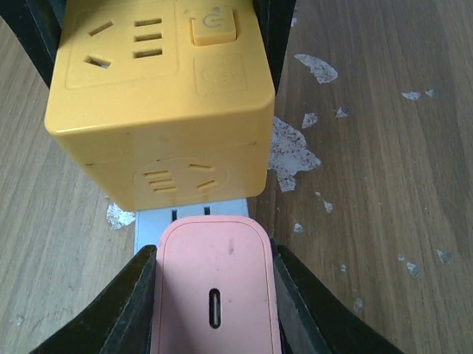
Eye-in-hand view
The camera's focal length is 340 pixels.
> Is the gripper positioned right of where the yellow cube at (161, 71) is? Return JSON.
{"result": true}
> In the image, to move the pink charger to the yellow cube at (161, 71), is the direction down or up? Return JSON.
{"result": "up"}
